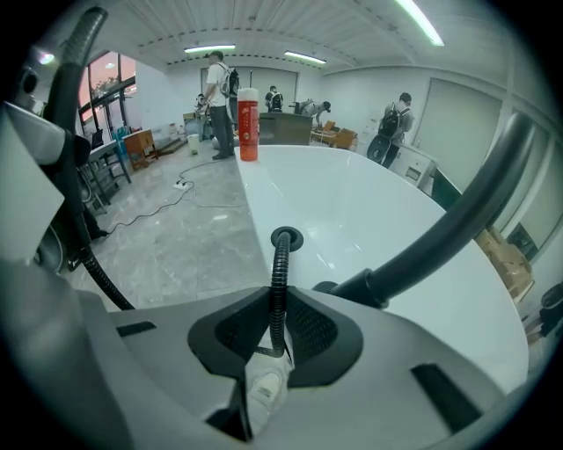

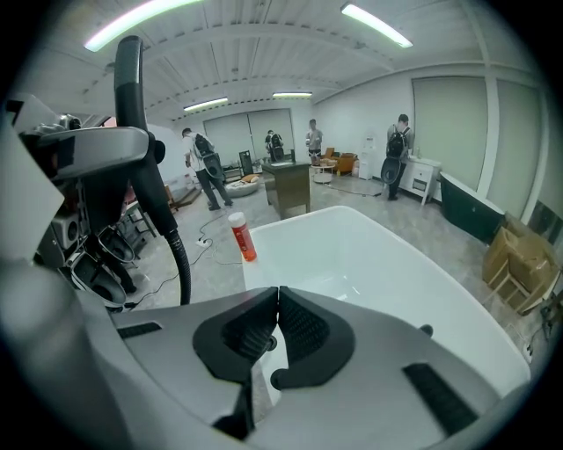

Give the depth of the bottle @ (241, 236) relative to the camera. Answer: 19.2 inches.
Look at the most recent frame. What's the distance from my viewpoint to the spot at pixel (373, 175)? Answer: 123.2 inches.
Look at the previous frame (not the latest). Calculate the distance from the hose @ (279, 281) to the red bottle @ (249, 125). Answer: 16.0 inches.
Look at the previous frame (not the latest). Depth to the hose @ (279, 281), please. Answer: 4.3 inches.
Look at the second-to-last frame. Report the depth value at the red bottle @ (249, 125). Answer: 12.8 inches.
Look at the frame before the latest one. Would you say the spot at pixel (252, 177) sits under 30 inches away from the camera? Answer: Yes.
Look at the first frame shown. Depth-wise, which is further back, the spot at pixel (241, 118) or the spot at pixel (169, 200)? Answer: The spot at pixel (169, 200).
